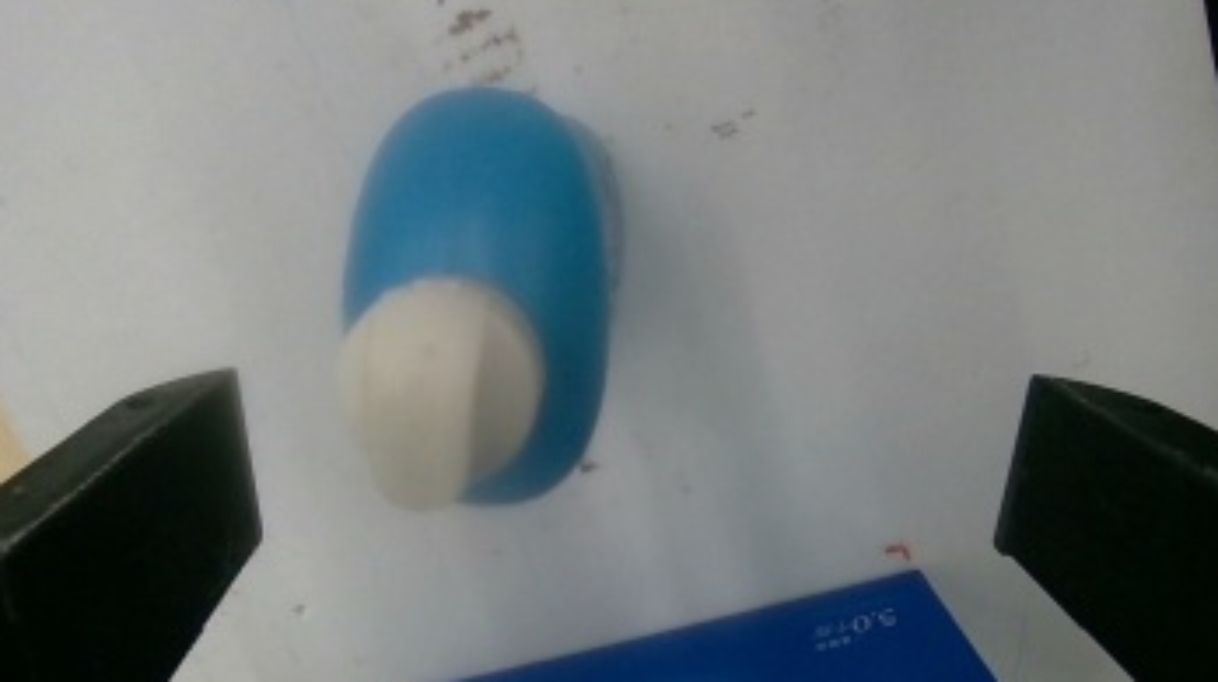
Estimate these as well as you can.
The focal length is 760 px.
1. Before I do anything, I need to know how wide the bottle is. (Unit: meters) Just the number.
0.050
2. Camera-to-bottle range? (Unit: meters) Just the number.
0.114
